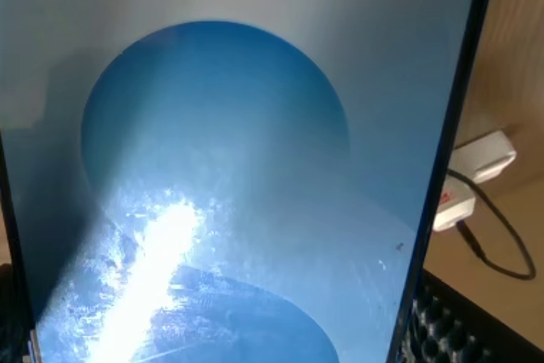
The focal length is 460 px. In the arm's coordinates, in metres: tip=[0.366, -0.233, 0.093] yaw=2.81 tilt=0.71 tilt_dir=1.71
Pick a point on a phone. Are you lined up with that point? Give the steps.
Phone: at (224, 16)
Spot straight below the gripper: (212, 292)
Error right in the image ≈ 0.013 m
Error up in the image ≈ 0.048 m
Image right, in the arm's axes = (cos(yaw), sin(yaw)) = (cos(2.81), sin(2.81)) = (-0.946, 0.326)
Image up, in the arm's axes = (-sin(yaw), cos(yaw)) = (-0.326, -0.946)
Move = error right × image right + error up × image up = 0.013 × (-0.946, 0.326) + 0.048 × (-0.326, -0.946) = (-0.028, -0.041) m
Goal = tip + move = (0.366, -0.233) + (-0.028, -0.041) = (0.338, -0.274) m
Length of the move = √((-0.028)² + (-0.041)²) = 0.050 m
Lined up (within 0.02 m)? 0.050 ≥ 0.02, so no
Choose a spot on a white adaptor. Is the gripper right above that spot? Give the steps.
White adaptor: at (480, 158)
Spot straight below the gripper: (212, 292)
Error right in the image ≈ 0.295 m
Error up in the image ≈ -0.297 m (measured in the arm's xy plane; from this camera angle, the point appears above the landing spot)
Image right, in the arm's axes = (cos(yaw), sin(yaw)) = (cos(2.81), sin(2.81)) = (-0.946, 0.326)
Image up, in the arm's axes = (-sin(yaw), cos(yaw)) = (-0.326, -0.946)
Move = error right × image right + error up × image up = 0.295 × (-0.946, 0.326) + (-0.297) × (-0.326, -0.946) = (-0.182, 0.377) m
Goal = tip + move = (0.366, -0.233) + (-0.182, 0.377) = (0.184, 0.144) m
Length of the move = √((-0.182)² + 0.377²) = 0.419 m
Lined up (within 0.02 m)? 0.419 ≥ 0.02, so no
